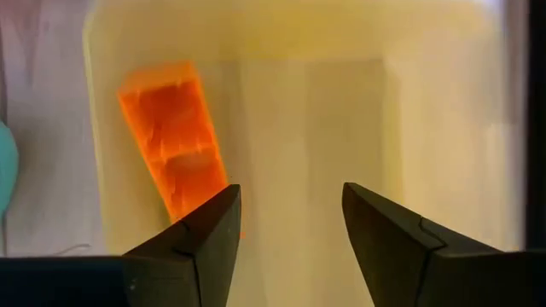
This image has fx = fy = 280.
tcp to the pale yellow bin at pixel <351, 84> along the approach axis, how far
Approximately 4.1 in.
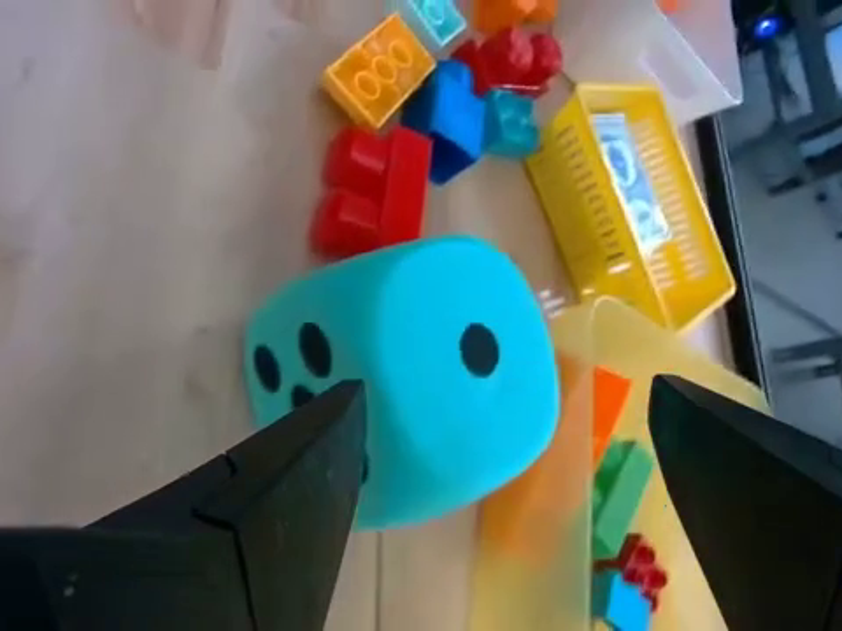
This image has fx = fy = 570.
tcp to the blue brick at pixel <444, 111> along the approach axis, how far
Approximately 7.5 in.
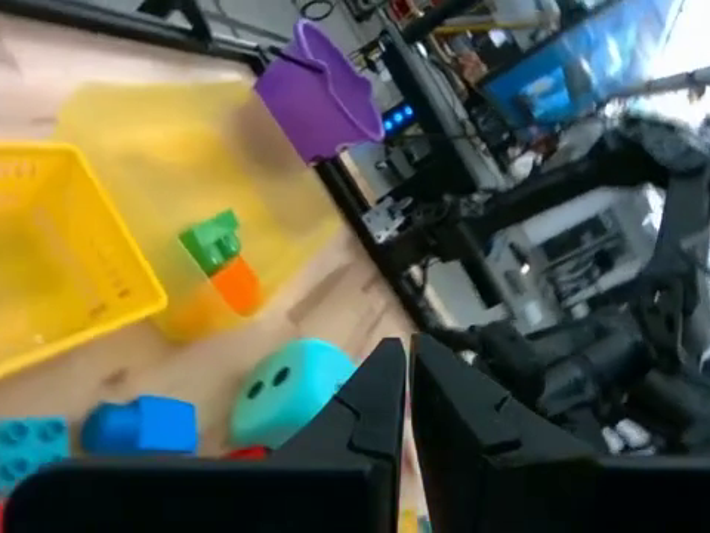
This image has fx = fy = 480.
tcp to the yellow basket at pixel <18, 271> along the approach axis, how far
Approximately 6.6 in.
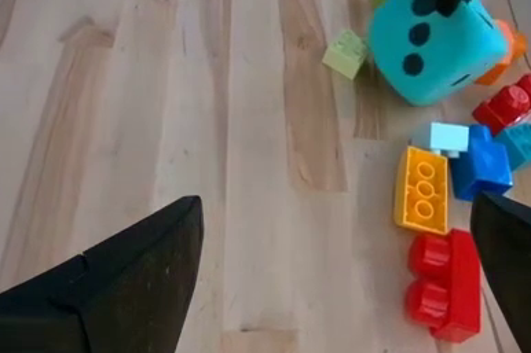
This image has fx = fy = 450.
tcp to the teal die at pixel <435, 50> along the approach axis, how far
Approximately 9.3 in.
